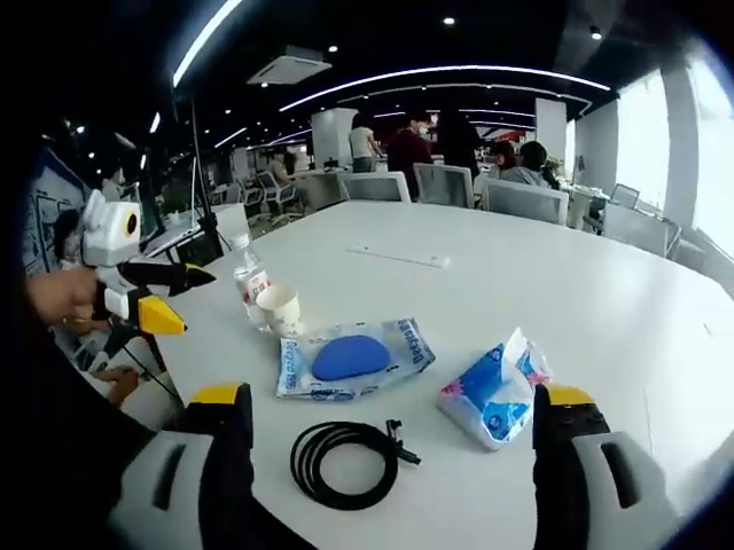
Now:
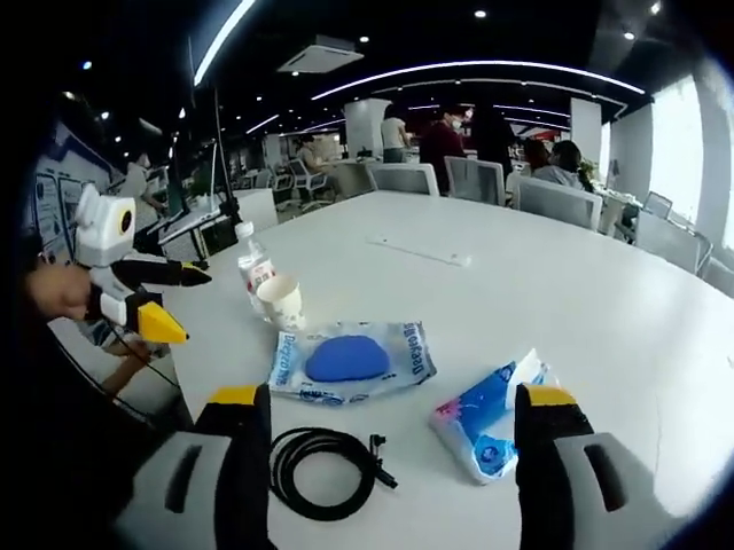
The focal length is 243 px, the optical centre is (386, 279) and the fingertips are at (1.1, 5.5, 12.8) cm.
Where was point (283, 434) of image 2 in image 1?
[306, 431]
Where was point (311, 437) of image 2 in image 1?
[332, 430]
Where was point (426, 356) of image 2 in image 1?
[424, 346]
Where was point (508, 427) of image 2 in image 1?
[508, 396]
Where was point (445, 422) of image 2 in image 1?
[452, 399]
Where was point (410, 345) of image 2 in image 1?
[406, 338]
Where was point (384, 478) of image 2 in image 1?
[407, 456]
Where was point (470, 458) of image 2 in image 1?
[480, 427]
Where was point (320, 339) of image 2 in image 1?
[321, 342]
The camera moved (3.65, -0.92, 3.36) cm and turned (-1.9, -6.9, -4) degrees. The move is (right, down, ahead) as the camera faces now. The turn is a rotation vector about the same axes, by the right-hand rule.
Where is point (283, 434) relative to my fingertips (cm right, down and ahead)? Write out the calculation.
In image 1: (306, 431)
Lens distortion: too large to triangulate
Estimated depth ≈ 22.2 cm
Right of the camera ≈ -12.0 cm
Down from the camera ≈ 18.2 cm
Offset = (right, down, depth) - fingertips = (-12.0, 18.2, 22.2) - (1.1, 5.5, 12.8) = (-13.1, 12.7, 9.4) cm
If I closed now, would that point be between the fingertips? no
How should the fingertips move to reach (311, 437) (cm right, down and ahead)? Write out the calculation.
In image 1: (332, 430)
Lens distortion: too large to triangulate
Estimated depth ≈ 22.4 cm
Right of the camera ≈ -8.6 cm
Down from the camera ≈ 18.0 cm
Offset = (right, down, depth) - fingertips = (-8.6, 18.0, 22.4) - (1.1, 5.5, 12.8) = (-9.7, 12.5, 9.6) cm
If I closed now, would that point be between the fingertips? no
